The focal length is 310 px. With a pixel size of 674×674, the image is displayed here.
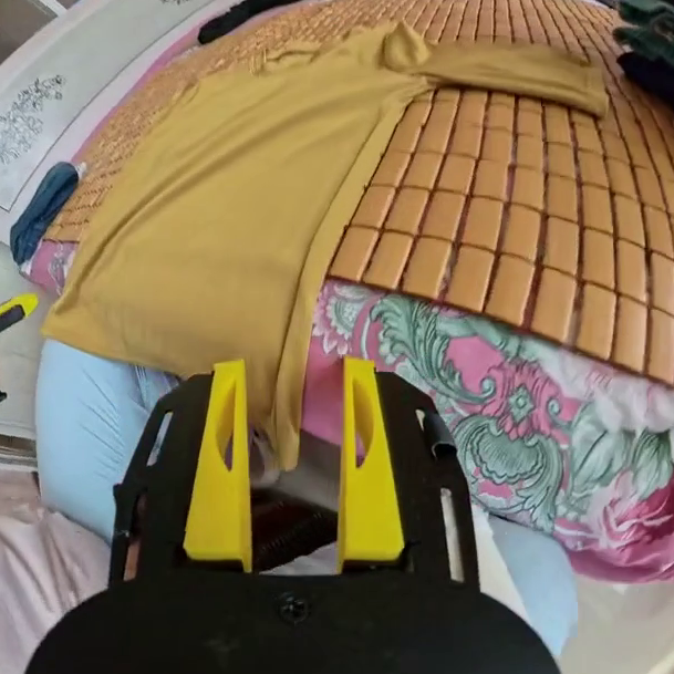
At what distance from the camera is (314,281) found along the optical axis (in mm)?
193

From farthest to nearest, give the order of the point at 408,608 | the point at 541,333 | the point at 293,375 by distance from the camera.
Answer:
the point at 293,375, the point at 541,333, the point at 408,608

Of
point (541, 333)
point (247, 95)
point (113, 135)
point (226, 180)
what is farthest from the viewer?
point (113, 135)

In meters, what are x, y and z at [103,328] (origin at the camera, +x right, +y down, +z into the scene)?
(-0.290, -0.017, 0.319)

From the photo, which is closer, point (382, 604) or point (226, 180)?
point (382, 604)

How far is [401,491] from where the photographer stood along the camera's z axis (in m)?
0.068

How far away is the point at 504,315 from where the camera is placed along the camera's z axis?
0.498ft

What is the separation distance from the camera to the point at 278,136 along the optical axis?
27.1cm

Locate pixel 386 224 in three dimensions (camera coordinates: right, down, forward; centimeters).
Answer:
(3.3, -7.2, 19.3)

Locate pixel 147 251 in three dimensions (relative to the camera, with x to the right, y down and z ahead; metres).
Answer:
(-0.196, -0.094, 0.281)

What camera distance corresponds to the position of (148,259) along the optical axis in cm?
27.5

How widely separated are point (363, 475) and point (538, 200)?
0.642 feet

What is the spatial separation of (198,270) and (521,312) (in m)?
0.233

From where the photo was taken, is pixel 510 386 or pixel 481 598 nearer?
pixel 481 598

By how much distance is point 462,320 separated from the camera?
16.3 cm

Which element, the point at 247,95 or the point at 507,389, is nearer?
the point at 507,389

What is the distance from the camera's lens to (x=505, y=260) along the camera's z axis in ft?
0.528

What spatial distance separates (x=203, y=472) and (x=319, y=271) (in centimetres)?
14.9

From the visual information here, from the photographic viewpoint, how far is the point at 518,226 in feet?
0.541

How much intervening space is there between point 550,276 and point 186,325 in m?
0.255

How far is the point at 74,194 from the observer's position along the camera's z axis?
0.542m

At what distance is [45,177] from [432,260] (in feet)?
3.315
